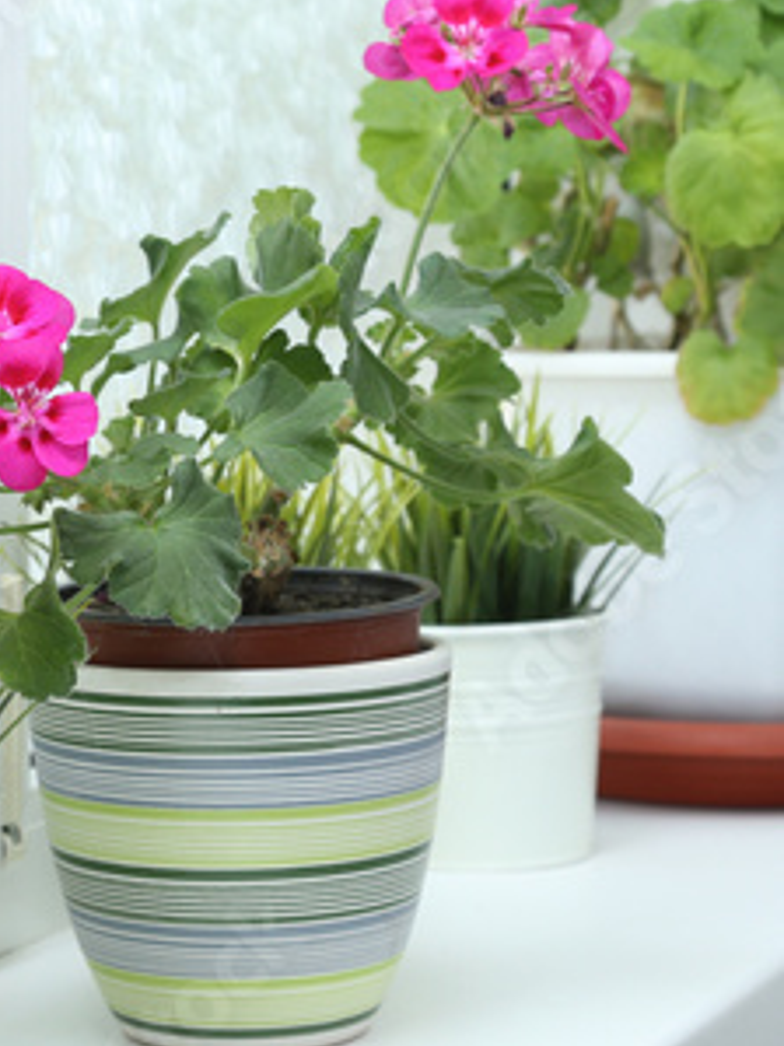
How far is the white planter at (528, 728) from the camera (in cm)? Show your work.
Opposite edges: (520, 623), (520, 872)
Real size ~ 10.5 cm
Size in the image = 872 - 623 = 249 px
Focal length ~ 4180 px
Distance from the camera = focal length * real size / size in the image = 4180 * 10.5 / 249 = 176.3 cm
